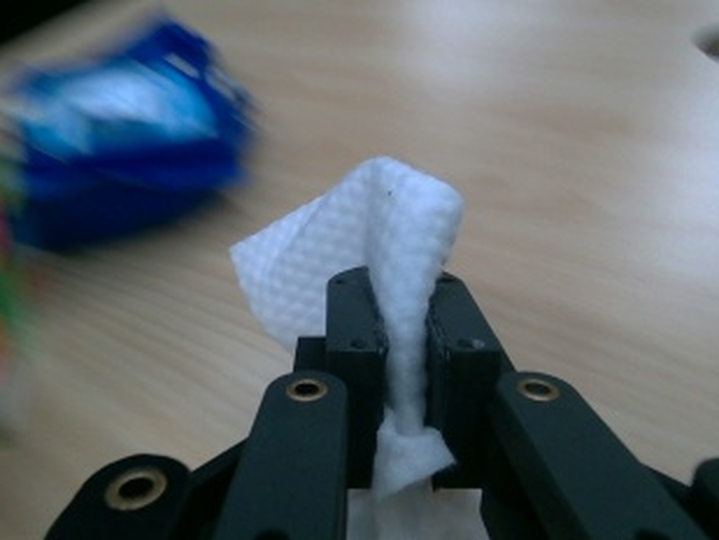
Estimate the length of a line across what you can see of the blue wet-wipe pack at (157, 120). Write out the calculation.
True span: about 12.4 cm
Opposite edges: (22, 176), (240, 87)
Span in pixels = sqrt((240 - 22)^2 + (176 - 87)^2) = 235 px
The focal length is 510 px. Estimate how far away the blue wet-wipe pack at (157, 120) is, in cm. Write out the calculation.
Depth = focal length * true span / span in pixels = 510 * 12.4 / 235 = 26.9 cm
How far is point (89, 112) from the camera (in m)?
0.271
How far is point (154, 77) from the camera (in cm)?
30.2
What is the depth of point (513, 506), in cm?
6.5
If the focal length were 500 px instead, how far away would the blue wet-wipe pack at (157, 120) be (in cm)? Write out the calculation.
Depth = focal length * true span / span in pixels = 500 * 12.4 / 235 = 26.4 cm
